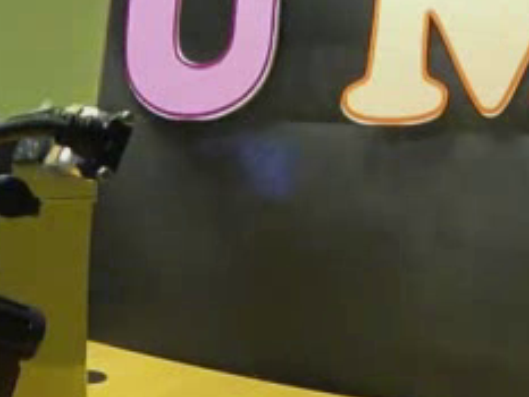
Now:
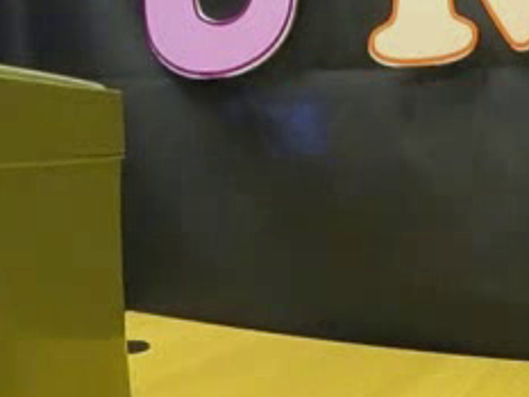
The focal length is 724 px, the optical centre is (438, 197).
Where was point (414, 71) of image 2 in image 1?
[383, 129]
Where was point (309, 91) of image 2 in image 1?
[281, 141]
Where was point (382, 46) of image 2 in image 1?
[354, 103]
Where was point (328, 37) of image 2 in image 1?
[302, 88]
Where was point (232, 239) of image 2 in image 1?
[194, 278]
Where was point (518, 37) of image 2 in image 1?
[487, 103]
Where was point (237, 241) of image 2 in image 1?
[199, 281]
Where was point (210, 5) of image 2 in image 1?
[190, 47]
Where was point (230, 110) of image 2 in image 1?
[202, 152]
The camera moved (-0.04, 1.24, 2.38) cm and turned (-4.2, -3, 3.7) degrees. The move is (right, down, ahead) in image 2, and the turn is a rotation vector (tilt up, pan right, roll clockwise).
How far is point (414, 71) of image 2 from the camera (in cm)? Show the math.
Match in image 1: (383, 129)
Lens distortion: too large to triangulate
Depth by eye ≈ 80.1 cm
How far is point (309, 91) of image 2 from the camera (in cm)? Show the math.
Match in image 1: (281, 141)
Lens distortion: too large to triangulate
Depth by eye ≈ 85.2 cm
